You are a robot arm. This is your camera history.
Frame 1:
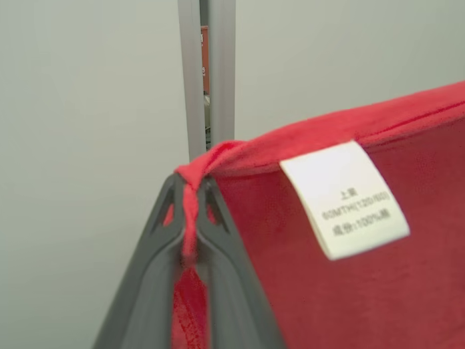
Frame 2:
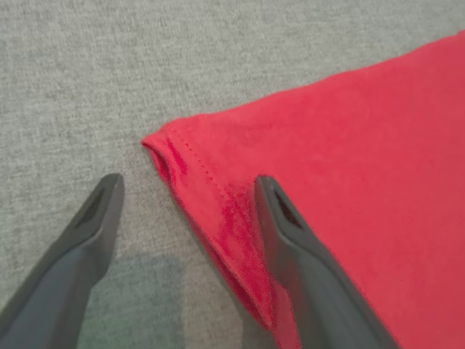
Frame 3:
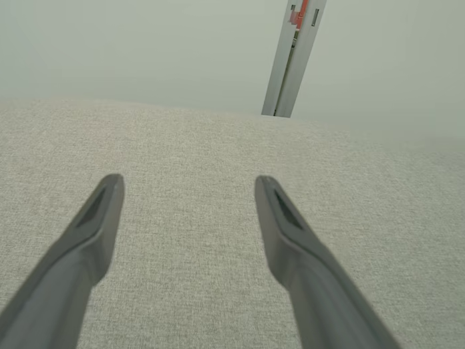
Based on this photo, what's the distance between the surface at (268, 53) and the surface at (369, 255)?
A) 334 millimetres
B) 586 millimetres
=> B
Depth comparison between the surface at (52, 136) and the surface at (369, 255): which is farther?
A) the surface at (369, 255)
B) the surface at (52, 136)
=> B
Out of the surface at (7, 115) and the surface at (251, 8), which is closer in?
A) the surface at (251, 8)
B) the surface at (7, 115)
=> B
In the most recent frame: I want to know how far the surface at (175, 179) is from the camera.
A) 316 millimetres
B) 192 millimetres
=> A
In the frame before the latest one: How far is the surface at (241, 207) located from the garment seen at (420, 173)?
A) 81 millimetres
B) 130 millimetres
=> A
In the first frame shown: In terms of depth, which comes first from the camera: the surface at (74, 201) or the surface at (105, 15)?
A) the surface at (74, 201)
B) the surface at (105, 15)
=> B
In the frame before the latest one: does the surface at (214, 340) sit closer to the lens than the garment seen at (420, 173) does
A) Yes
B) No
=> A
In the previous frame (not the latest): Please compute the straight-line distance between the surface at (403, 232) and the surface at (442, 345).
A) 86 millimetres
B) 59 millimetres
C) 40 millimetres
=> C
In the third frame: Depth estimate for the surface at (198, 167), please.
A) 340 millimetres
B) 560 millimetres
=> A
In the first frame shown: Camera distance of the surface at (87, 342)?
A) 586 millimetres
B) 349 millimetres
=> A
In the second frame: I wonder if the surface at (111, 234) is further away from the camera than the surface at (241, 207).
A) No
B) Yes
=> A
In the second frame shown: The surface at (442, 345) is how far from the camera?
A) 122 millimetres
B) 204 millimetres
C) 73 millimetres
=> A
